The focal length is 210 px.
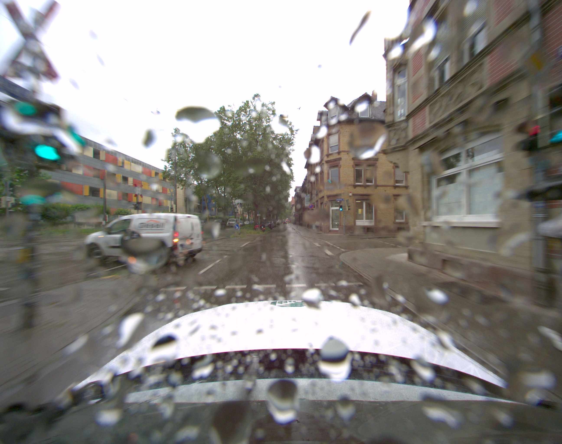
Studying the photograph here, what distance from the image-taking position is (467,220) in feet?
16.4

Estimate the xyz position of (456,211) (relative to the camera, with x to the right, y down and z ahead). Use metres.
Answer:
(4.46, -0.25, 5.46)

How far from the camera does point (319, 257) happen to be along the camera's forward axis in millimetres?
8364

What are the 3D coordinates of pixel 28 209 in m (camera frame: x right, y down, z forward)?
(-23.51, -1.00, 19.32)

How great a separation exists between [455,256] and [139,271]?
865 cm

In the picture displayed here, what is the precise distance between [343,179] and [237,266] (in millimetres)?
14794

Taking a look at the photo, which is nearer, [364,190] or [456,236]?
[456,236]

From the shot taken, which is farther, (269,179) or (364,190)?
(269,179)

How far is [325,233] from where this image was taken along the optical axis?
22.1m

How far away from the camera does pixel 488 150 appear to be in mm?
4243

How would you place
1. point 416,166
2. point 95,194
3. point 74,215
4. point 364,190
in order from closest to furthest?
1. point 416,166
2. point 364,190
3. point 74,215
4. point 95,194

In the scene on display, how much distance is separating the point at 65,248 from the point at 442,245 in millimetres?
15682

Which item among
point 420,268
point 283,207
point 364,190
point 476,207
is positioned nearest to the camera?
point 476,207

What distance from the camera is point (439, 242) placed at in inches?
220

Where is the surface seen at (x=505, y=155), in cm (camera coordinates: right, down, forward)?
(406, -118, 388)

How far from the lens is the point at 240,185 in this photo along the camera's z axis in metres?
26.9

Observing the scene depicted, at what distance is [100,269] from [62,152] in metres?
6.29

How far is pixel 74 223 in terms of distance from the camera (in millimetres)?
22714

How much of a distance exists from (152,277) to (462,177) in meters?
8.39

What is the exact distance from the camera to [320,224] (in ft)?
82.8

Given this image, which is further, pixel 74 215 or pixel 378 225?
pixel 74 215

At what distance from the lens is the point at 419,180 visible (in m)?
6.36

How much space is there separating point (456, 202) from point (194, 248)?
8187mm
